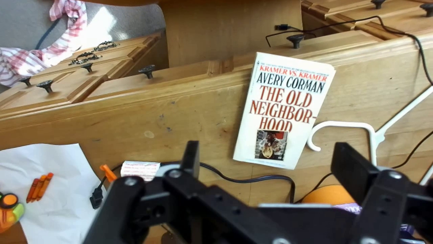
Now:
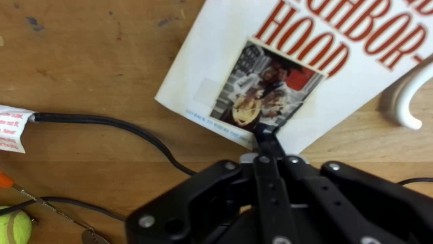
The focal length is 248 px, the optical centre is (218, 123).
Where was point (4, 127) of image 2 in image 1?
[150, 170]
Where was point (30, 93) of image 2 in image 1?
[158, 154]
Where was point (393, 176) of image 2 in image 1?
[321, 173]
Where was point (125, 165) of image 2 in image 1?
hidden
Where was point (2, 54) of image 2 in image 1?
[151, 140]
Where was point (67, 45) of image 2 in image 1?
[179, 134]
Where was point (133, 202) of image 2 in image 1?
hidden
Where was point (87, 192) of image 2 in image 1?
hidden
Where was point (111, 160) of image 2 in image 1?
hidden
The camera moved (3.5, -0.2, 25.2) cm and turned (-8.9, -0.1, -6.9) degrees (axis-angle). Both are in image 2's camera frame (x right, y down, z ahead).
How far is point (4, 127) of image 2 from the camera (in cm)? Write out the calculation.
In image 1: (150, 170)
Lens distortion: small
Without the rotation = (150, 170) rotated by (8.9, 0.1, 6.9) degrees = (149, 123)
Parallax in x = 149 - 4 = 145 px
Pixels from centre = 149 - 218 = -69 px
Depth = (focal length * move right - pixels from centre * move ahead) / parallax = (248 * 3.5 - (-69) * 25.2) / 145 = (868 - (-1738.8)) / 145 = 2606.8 / 145 = 18.0 cm
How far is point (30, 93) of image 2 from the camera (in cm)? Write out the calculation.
In image 1: (158, 154)
Lens distortion: small
Without the rotation = (158, 154) rotated by (8.9, 0.1, 6.9) degrees = (158, 108)
Parallax in x = 158 - 30 = 128 px
Pixels from centre = 158 - 218 = -60 px
Depth = (focal length * move right - pixels from centre * move ahead) / parallax = (248 * 3.5 - (-60) * 25.2) / 128 = (868 - (-1512)) / 128 = 2380 / 128 = 18.6 cm
